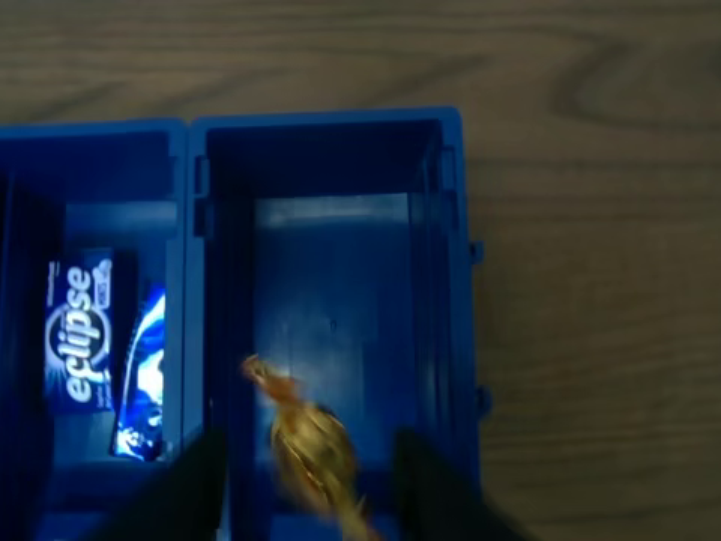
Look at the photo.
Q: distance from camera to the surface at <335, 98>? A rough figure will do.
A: 0.27 m.
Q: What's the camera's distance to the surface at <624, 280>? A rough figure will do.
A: 0.26 m.
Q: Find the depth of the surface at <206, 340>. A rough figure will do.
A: 0.17 m.
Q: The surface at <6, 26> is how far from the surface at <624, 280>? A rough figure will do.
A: 0.37 m.
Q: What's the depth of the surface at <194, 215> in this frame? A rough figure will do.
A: 0.17 m.
